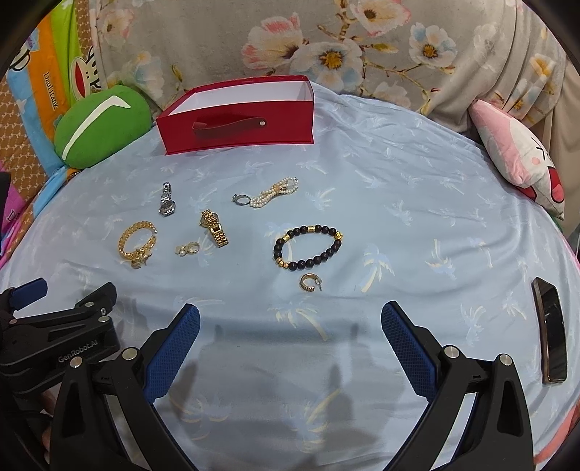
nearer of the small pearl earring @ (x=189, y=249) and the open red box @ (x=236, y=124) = the small pearl earring
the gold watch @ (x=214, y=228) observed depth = 23.4 cm
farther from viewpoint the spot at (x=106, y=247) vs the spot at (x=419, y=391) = the spot at (x=106, y=247)
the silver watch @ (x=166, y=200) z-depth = 28.1 cm
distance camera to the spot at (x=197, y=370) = 14.2 cm
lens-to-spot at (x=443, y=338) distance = 15.2 cm
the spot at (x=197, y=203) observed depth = 28.2 cm
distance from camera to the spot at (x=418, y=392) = 6.2 cm
